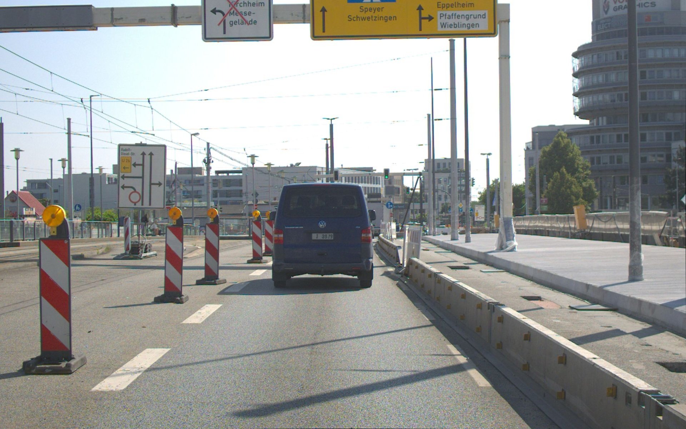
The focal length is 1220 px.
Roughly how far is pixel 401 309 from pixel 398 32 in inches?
841

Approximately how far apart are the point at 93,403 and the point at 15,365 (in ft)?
7.99

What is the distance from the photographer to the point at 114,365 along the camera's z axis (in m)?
11.5

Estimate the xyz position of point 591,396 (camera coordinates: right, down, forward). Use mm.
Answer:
(1577, 1164, 7708)

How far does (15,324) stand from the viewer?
15527 mm

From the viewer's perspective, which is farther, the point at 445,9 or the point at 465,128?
the point at 465,128

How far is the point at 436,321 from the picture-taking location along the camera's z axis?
1593 centimetres

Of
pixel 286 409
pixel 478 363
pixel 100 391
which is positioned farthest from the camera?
pixel 478 363

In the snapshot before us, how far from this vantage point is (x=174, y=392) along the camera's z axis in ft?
32.6

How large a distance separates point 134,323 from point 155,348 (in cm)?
294

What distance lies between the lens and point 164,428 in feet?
27.3

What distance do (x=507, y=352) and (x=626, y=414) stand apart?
465 centimetres

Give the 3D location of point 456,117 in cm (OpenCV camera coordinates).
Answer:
(560, -443, 5912)

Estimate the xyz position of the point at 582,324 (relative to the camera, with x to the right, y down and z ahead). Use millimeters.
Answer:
(3096, 1452, 15648)

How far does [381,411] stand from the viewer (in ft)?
29.5

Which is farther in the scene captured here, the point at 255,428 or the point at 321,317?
the point at 321,317

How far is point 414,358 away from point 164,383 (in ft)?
9.22

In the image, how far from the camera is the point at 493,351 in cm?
1254

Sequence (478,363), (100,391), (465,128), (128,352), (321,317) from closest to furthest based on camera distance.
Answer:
(100,391)
(478,363)
(128,352)
(321,317)
(465,128)

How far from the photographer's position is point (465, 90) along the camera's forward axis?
194 ft

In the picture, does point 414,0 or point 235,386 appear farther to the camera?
point 414,0

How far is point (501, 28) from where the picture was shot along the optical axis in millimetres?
37910

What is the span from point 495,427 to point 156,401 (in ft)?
8.85
